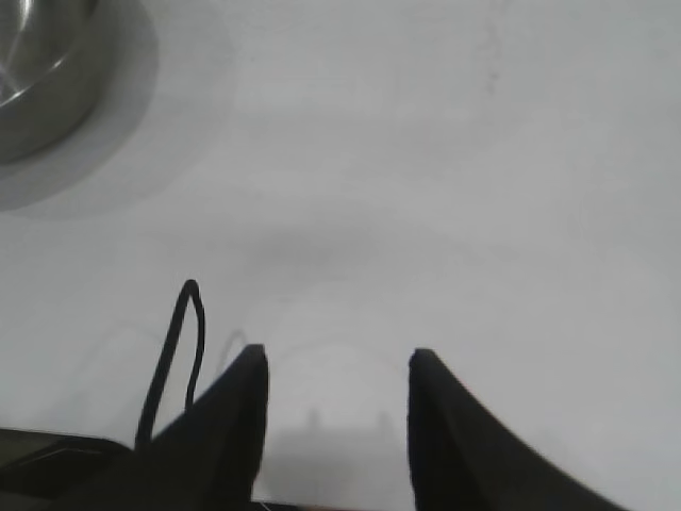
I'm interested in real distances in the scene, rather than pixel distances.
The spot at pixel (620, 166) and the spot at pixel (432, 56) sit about 13 cm from each other.
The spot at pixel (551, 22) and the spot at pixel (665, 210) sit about 14 cm from each other.
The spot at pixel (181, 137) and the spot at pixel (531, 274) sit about 21 cm from each other.
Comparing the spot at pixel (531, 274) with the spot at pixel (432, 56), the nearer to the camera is the spot at pixel (531, 274).
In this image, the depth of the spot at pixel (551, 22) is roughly 35 cm.
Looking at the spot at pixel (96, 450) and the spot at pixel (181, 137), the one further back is the spot at pixel (181, 137).
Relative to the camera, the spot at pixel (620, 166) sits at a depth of 31 cm.
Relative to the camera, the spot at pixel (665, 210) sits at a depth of 30 cm.
